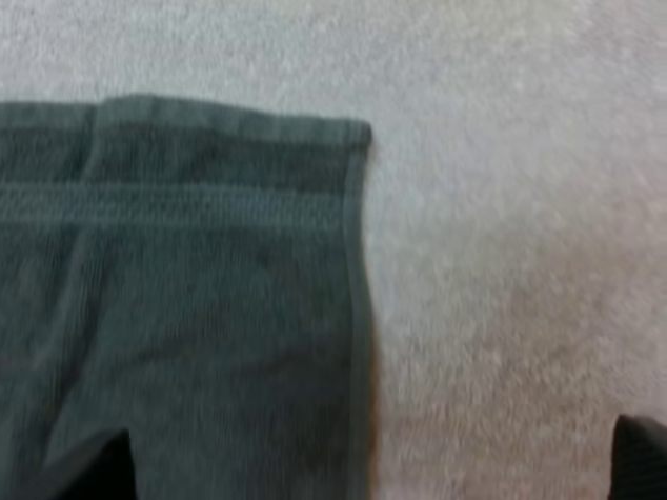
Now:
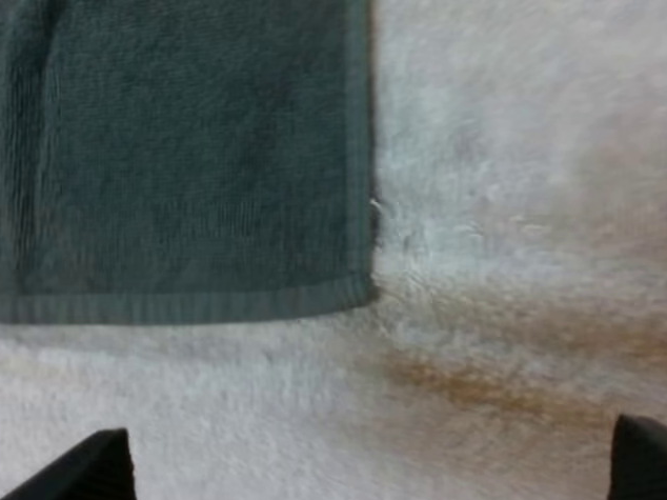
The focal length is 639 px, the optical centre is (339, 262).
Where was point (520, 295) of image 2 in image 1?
out of view
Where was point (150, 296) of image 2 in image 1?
out of view
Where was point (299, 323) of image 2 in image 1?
out of view
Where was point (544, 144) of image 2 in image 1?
out of view
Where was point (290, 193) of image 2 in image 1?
out of view
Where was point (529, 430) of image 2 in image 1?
out of view
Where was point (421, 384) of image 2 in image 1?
out of view
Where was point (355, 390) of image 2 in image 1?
out of view
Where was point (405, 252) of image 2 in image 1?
out of view
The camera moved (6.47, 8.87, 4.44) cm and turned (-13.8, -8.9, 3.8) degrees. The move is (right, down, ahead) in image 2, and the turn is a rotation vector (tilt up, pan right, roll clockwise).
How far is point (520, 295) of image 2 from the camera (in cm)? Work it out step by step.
In image 1: out of view, so can't triangulate
Estimated depth ≈ 25.2 cm
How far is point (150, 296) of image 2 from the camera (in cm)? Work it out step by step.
In image 1: out of view, so can't triangulate
Estimated depth ≈ 28.3 cm
